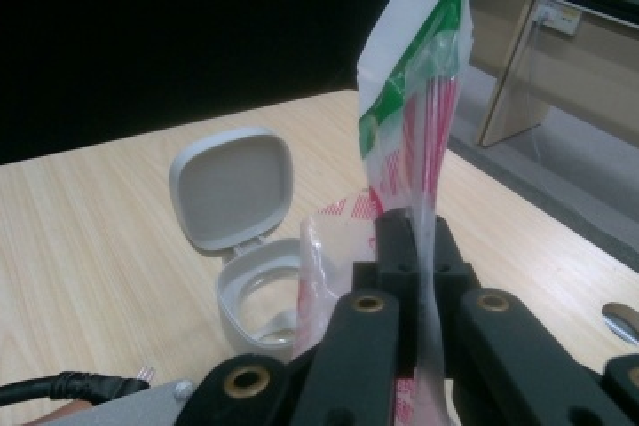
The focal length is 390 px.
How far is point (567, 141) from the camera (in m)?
2.045
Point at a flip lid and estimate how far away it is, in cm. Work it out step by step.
Pixel: (231, 173)
Endpoints: (176, 209), (290, 164)
Apparent size = sqrt((290 - 176)**2 + (209 - 164)**2) = 123 px
Physical size ~ 7.4 cm
Distance from the camera = focal length * physical size / apparent size = 390 * 7.4 / 123 = 23.5 cm
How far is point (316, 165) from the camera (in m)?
0.506
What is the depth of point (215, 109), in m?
0.612
